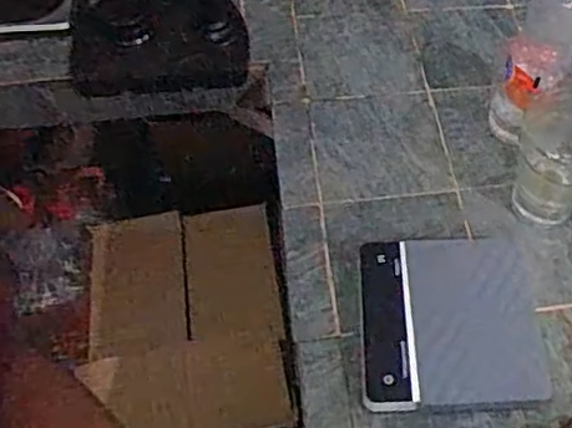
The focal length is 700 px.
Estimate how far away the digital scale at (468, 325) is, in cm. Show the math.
Endpoints: (361, 327), (540, 327)
Actual size: about 16.5 cm
Size in pixels = 540 - 361 = 179 px
Distance = focal length * actual size / size in pixels = 700 * 16.5 / 179 = 64.5 cm
